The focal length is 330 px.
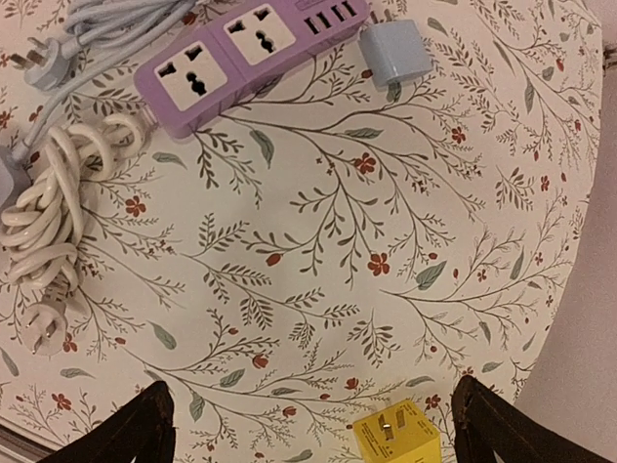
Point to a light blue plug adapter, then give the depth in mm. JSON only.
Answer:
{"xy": [395, 52], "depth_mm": 203}

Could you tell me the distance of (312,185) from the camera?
0.229 metres

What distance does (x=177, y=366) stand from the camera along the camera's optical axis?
8.76 inches

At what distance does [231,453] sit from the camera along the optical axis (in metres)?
0.243

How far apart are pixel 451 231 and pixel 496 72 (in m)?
0.159

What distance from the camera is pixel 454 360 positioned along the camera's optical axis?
0.282m

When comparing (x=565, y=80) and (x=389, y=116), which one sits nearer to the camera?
(x=389, y=116)

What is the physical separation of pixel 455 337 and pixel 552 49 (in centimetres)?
33.9

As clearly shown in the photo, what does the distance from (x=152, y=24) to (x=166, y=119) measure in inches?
3.40

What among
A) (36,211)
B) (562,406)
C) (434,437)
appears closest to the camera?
(36,211)

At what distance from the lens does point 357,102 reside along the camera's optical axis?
22.8 centimetres

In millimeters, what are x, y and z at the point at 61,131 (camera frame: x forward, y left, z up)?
(152, 145, 59)

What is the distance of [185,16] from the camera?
191 millimetres

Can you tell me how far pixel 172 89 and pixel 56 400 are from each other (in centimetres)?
26.5

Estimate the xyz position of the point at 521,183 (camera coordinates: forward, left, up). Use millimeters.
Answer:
(275, -206, 47)

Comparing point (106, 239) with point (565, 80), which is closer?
point (106, 239)

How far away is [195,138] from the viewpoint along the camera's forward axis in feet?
0.677

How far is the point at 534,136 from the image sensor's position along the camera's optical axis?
273 millimetres
